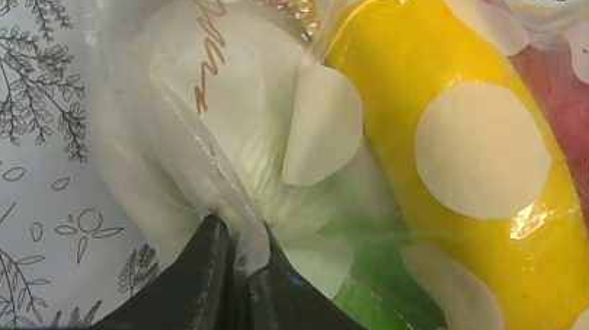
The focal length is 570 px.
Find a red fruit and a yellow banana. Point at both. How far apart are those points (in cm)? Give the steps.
Red fruit: pixel (586, 108), depth ≈ 14.7 cm
Yellow banana: pixel (444, 130), depth ≈ 13.0 cm
Offset in the image plane ≈ 4.4 cm
Depth offset = 14.7 - 13.0 = 1.7 cm
Total distance = sqrt(offset in the image plane^2 + depth offset^2) = sqrt(4.4^2 + 1.7^2) = 4.7 cm
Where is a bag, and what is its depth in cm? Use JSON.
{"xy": [211, 71], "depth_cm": 13.4}
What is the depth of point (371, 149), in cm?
14.0
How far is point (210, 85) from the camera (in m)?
0.134
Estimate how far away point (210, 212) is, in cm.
13.7
